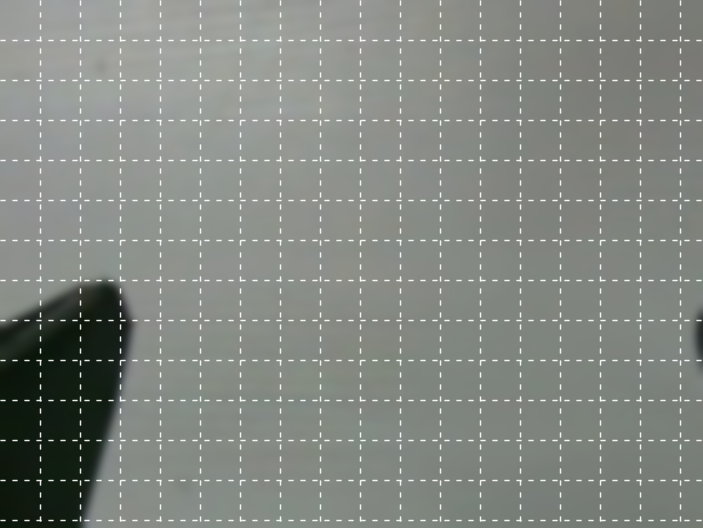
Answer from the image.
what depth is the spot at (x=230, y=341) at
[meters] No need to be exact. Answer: 0.29 metres.
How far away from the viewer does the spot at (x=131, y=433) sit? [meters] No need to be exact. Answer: Around 0.30 metres.
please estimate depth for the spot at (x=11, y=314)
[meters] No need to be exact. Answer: I'd say 0.31 metres.
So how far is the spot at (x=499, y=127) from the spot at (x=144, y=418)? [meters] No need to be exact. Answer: About 0.14 metres, straight-line.
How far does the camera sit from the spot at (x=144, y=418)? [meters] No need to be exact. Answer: About 0.30 metres from the camera.
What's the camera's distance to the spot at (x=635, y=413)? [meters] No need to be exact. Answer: It's 0.27 metres away.
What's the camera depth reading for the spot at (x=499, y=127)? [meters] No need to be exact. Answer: Roughly 0.28 metres.
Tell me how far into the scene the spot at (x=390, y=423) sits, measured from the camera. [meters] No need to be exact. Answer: The depth is 0.28 metres.
